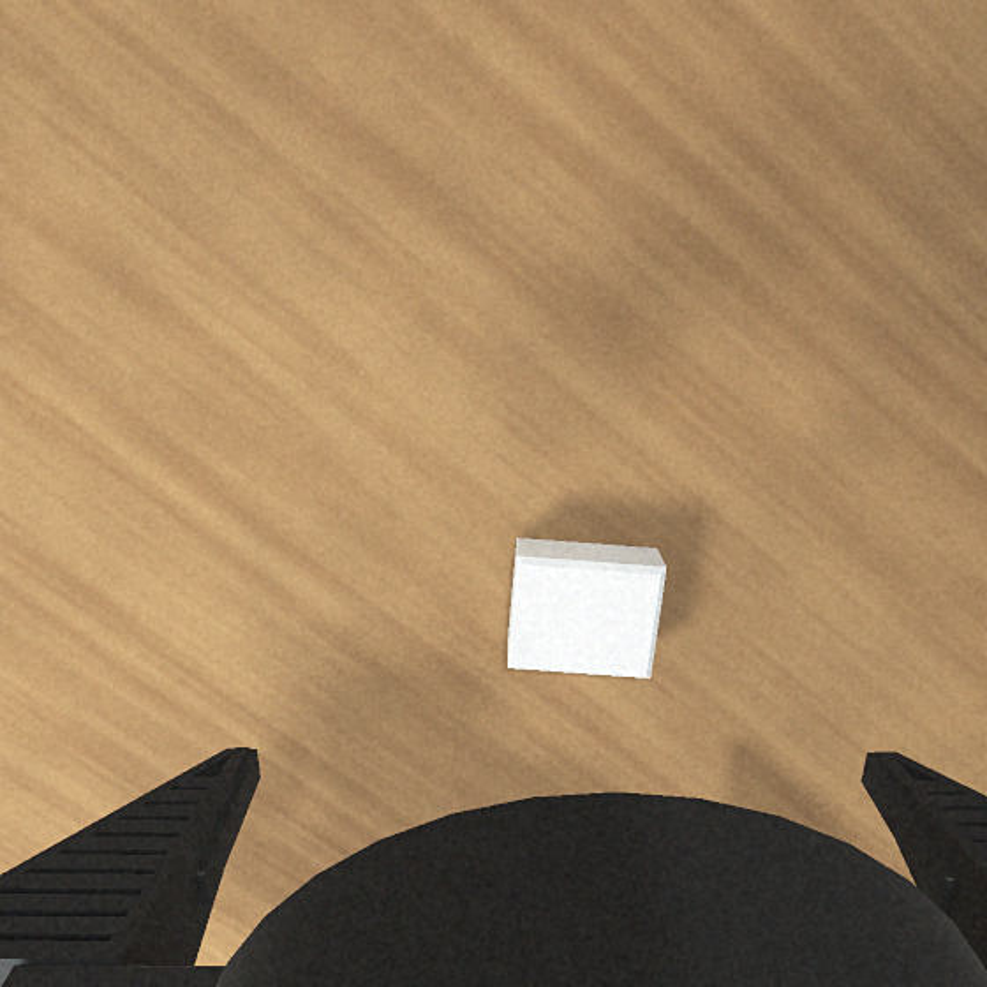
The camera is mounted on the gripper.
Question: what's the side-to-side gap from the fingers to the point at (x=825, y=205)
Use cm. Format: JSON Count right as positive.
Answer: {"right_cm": 5.7}

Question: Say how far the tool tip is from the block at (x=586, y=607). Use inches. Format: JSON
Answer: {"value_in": 2.0}

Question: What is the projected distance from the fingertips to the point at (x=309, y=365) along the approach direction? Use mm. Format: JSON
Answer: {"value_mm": 69}

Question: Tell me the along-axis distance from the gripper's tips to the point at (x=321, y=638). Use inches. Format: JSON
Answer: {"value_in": 2.5}

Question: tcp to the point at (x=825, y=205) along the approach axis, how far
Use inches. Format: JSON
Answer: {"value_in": 2.8}

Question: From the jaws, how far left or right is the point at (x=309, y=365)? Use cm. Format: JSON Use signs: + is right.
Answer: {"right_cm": -5.2}

